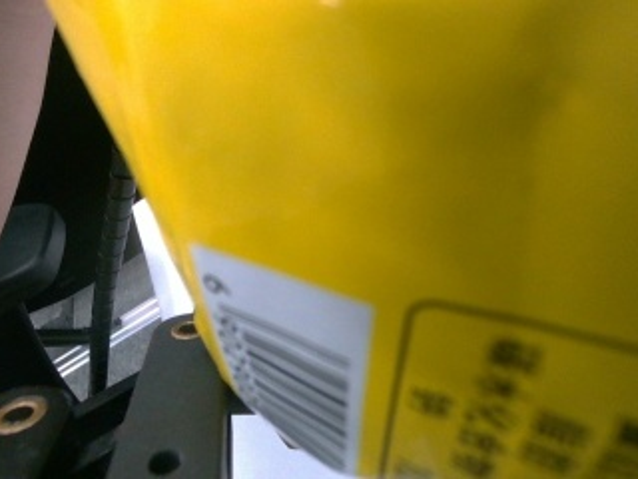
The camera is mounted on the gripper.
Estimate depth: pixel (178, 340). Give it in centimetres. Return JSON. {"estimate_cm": 9.5}
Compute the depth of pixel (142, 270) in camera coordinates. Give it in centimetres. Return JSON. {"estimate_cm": 132.8}
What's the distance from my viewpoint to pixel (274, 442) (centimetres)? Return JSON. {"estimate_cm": 20.8}
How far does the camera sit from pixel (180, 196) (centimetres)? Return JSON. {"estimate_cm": 5.8}
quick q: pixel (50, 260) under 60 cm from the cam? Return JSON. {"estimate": true}
